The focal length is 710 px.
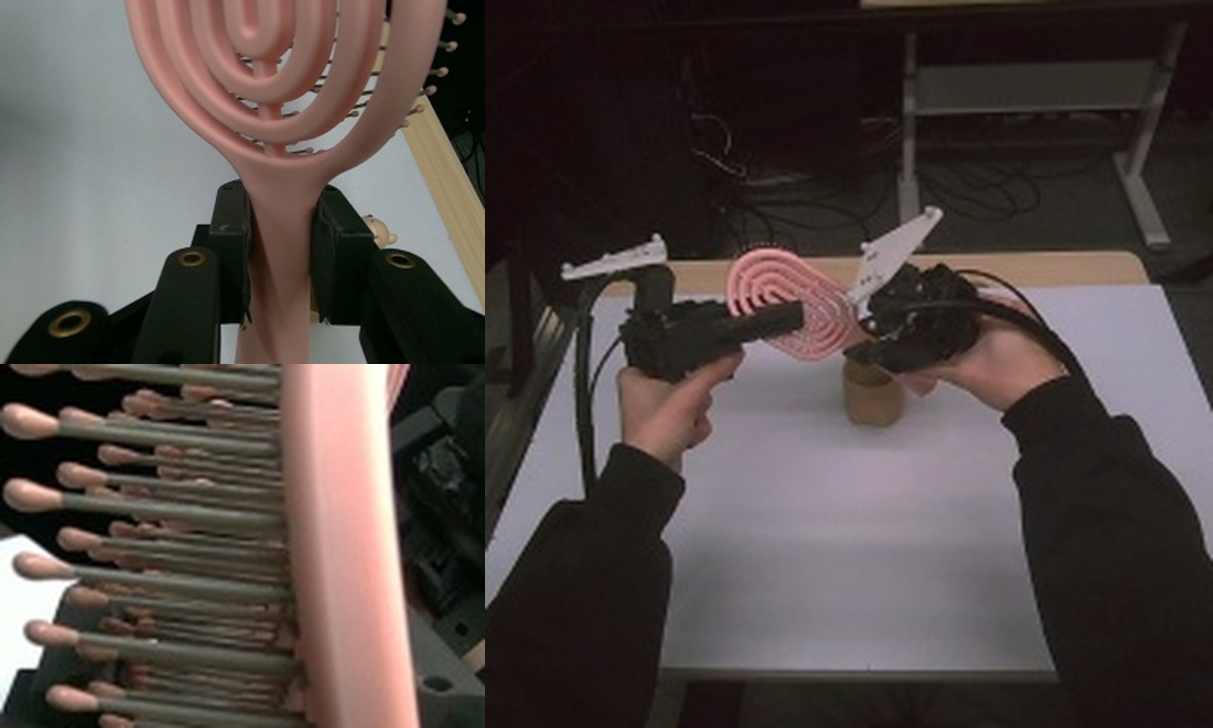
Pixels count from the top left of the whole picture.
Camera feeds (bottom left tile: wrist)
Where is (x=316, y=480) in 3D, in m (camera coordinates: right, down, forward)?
(0.006, -0.005, 0.060)

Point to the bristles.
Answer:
(159, 601)

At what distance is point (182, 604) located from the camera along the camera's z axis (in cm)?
7.5

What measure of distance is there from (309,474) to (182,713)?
0.030 meters

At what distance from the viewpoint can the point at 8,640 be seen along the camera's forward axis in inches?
19.73

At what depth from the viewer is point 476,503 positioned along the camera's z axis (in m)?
0.185

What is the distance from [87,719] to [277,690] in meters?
0.022

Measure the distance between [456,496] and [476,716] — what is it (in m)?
0.114

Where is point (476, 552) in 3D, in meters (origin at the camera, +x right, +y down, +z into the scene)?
(0.057, 0.002, 0.184)

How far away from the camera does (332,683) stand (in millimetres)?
60

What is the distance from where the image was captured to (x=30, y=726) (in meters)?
0.074

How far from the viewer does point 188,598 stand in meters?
0.076

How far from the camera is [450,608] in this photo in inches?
7.32

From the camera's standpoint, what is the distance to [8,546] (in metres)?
0.623
